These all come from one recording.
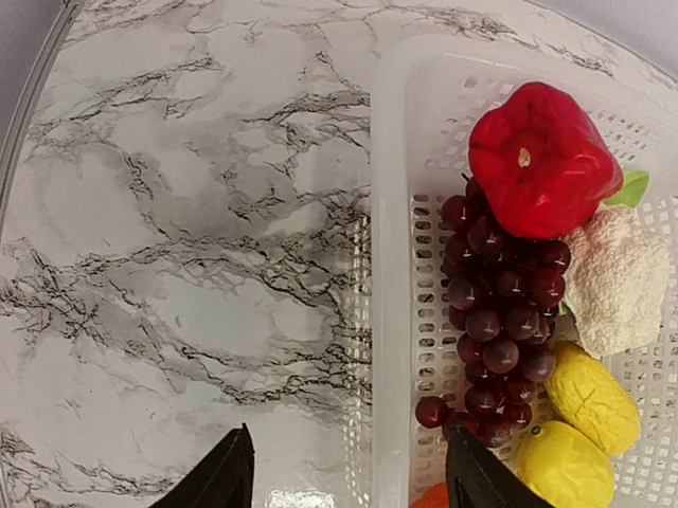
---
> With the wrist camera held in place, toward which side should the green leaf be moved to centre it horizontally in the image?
left
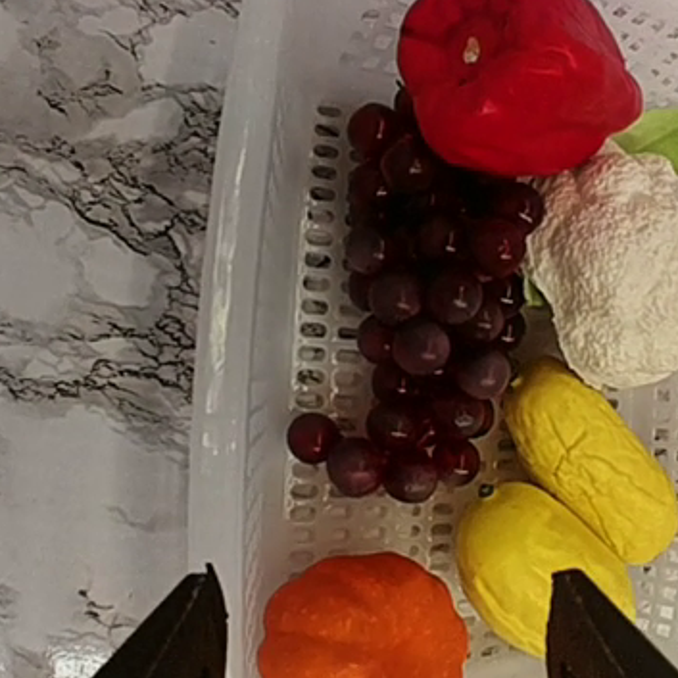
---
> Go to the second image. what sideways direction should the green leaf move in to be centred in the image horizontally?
left
